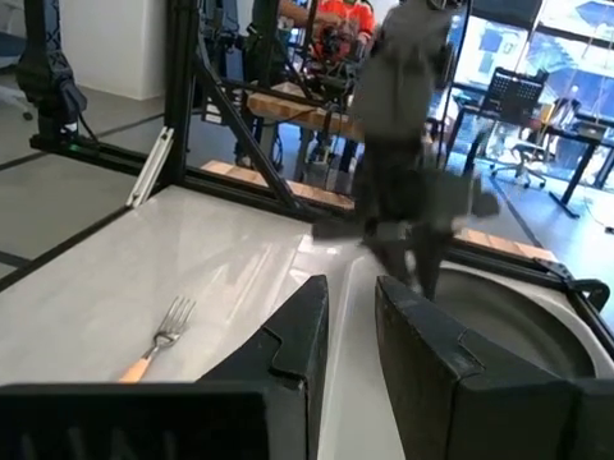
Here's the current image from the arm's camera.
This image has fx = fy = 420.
(1) How far back from the lens is the surface at 562,157? In centimetres, please. Number only.
Solution: 453.0
(2) How far back from the lens is the surface at 138,339? In centimetres, please. Number only.
Solution: 43.0
(3) How far back from the lens is the surface at 605,139? In centimetres, please. Number only.
Solution: 445.5
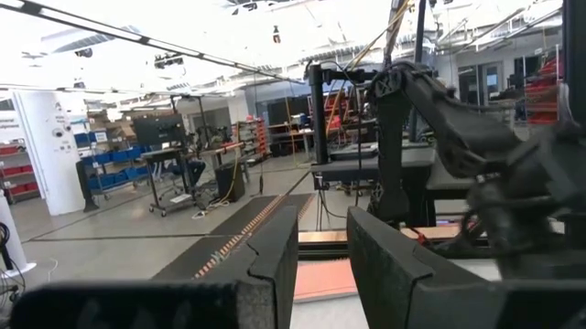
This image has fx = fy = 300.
(4) How far back from the lens is the surface at 258,46? In centimetres, please. Number only.
Solution: 513.6
(5) How far back from the lens is the surface at 284,143? In centimetres, please. Number only.
Solution: 595.7
(6) How far back from the lens is the surface at 530,46? In centimetres, please. Number only.
Solution: 506.4
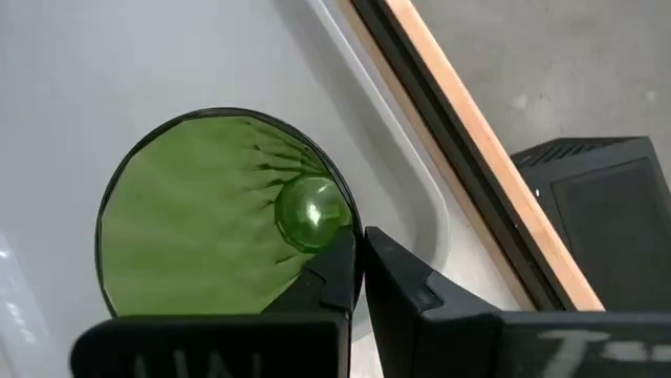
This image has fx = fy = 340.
(7) How far back from the lens is the surface at 93,58? In centimetres, please. Number only.
Solution: 30.8
(8) How far back from the lens is the surface at 44,183? In centimetres, please. Number only.
Solution: 30.5
(9) How far back from the lens is the surface at 456,298? In centimetres, please. Number only.
Solution: 6.3
